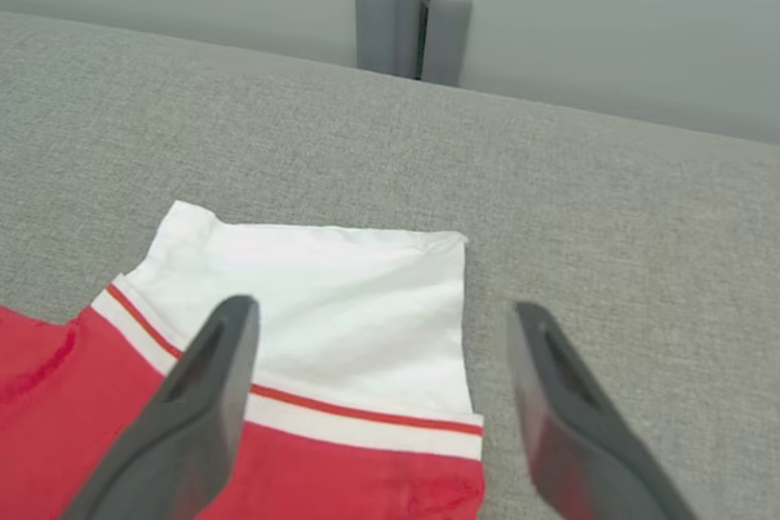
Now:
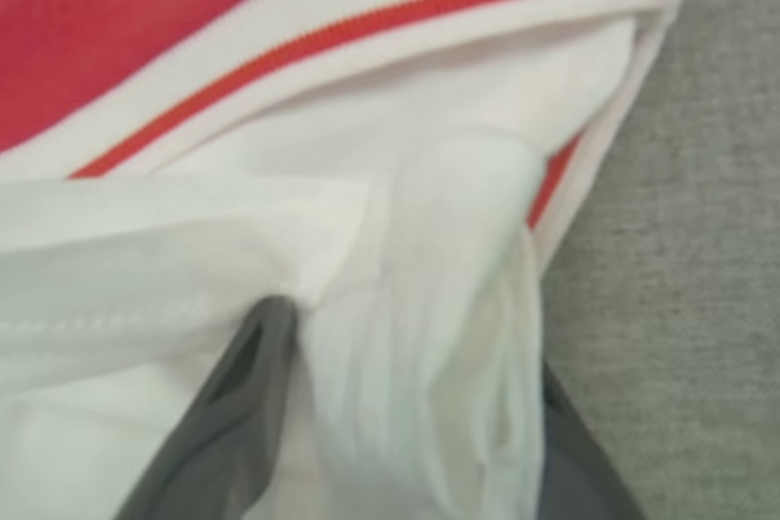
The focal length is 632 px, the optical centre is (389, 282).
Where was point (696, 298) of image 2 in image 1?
out of view
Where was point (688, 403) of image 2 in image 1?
out of view
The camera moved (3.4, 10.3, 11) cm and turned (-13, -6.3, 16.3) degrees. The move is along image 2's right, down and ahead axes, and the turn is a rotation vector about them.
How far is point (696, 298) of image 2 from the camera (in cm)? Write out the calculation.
Same point in image 1: out of view, so can't triangulate
Estimated depth ≈ 9.2 cm
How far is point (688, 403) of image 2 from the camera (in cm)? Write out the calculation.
Same point in image 1: out of view, so can't triangulate
Estimated depth ≈ 8.9 cm
